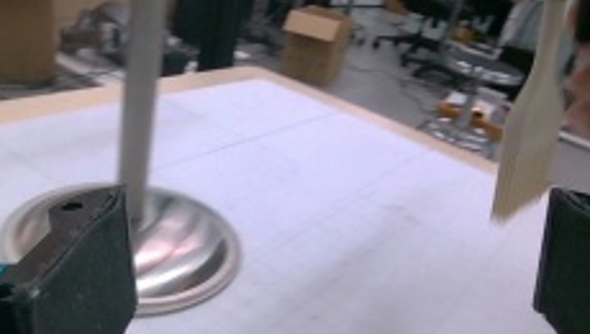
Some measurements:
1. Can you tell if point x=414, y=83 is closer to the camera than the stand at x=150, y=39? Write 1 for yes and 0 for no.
0
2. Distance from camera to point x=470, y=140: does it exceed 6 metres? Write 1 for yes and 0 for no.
0
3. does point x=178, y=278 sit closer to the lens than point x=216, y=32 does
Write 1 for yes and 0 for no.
1
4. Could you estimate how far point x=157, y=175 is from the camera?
0.45 metres.
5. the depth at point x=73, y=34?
2.62 metres.
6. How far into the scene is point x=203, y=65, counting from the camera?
1.58 metres.
